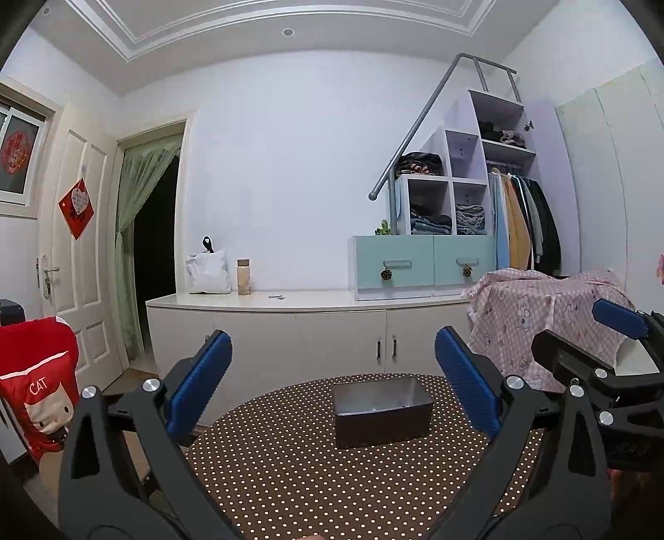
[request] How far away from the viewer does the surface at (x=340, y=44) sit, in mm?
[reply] That's 1479 millimetres.
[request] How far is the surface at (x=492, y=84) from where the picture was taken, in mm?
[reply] The camera is 1444 millimetres from the surface at (x=492, y=84).
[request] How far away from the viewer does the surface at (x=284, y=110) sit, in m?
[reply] 1.48 metres or so.
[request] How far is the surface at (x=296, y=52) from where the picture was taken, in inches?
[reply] Its depth is about 58 inches.
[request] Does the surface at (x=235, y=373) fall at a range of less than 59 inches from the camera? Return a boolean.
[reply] True
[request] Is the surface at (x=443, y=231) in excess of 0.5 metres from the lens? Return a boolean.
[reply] True
